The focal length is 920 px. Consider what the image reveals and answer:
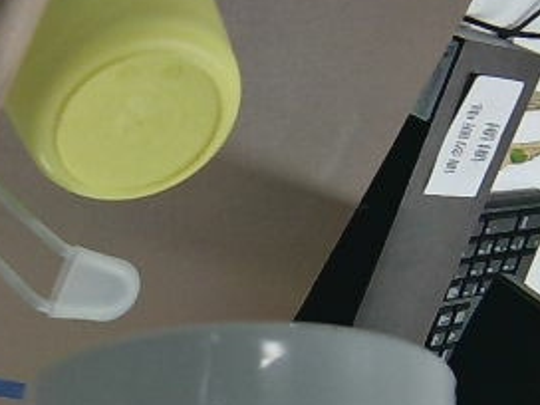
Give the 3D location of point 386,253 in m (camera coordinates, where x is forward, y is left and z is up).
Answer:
(0.521, -0.064, -0.029)

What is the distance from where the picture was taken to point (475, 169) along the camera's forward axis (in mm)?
519

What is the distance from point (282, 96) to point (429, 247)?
174 millimetres

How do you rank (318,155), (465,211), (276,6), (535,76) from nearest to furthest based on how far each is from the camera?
1. (276,6)
2. (318,155)
3. (535,76)
4. (465,211)

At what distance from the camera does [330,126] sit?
1.423 feet

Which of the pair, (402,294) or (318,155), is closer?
(318,155)

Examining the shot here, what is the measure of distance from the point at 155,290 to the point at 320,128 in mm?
111

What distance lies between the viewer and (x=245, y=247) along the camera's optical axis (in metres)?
0.457

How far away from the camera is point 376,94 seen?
0.435 metres

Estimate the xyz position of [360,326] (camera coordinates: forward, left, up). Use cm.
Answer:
(55.6, -5.4, -7.5)

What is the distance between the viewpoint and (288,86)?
1.339 ft

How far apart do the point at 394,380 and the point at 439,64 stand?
1.108 ft

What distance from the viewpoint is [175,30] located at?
0.701 ft

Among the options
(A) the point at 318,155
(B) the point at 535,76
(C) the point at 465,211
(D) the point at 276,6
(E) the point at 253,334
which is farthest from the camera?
(C) the point at 465,211

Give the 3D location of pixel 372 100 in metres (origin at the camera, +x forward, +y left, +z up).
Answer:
(0.436, -0.046, 0.046)

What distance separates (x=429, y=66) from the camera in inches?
17.30

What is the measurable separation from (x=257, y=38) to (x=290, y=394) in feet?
0.930

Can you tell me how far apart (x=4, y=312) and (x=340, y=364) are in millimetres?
318

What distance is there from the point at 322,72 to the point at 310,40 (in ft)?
0.060

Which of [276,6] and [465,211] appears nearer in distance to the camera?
[276,6]

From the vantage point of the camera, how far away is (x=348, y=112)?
17.07 inches

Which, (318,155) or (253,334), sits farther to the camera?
(318,155)

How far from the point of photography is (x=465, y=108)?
1.564 ft
